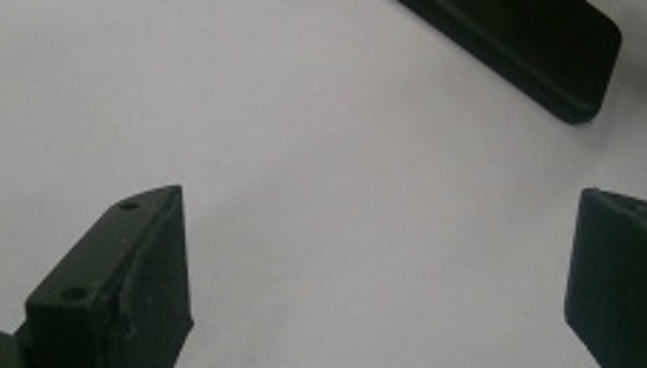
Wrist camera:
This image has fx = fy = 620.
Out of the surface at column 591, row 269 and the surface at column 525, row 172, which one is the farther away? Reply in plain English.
The surface at column 525, row 172.
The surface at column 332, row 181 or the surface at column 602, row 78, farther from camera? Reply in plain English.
Probably the surface at column 602, row 78.
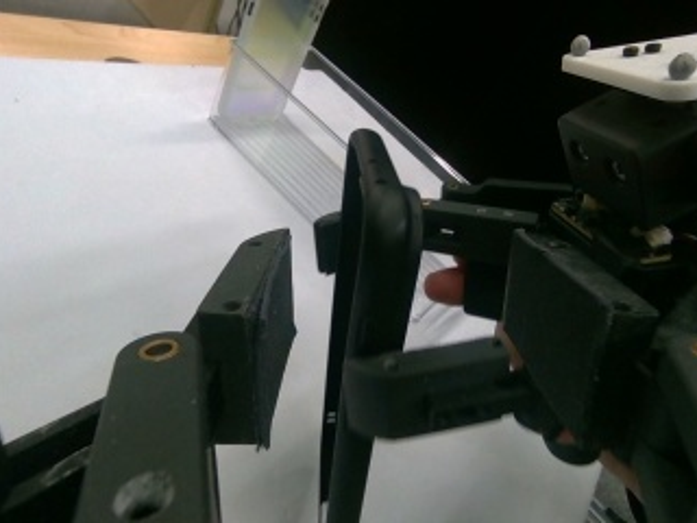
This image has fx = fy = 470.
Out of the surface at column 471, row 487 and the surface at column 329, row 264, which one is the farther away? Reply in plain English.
The surface at column 471, row 487.
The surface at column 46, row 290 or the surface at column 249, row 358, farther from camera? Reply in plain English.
Probably the surface at column 46, row 290.
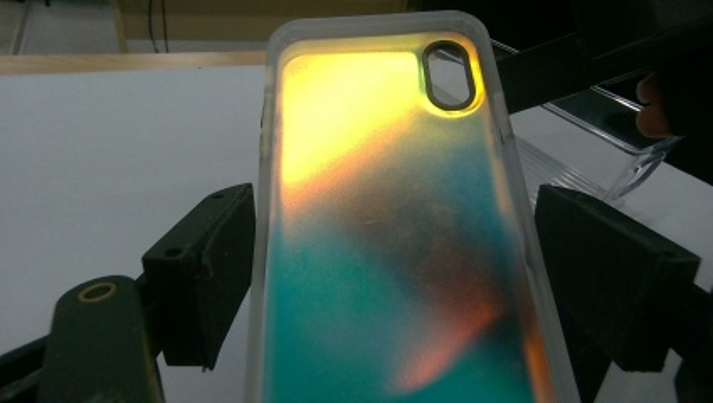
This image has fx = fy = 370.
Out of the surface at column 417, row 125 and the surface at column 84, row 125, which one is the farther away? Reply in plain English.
The surface at column 84, row 125.
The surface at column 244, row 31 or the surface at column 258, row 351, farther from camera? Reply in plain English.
Probably the surface at column 244, row 31.
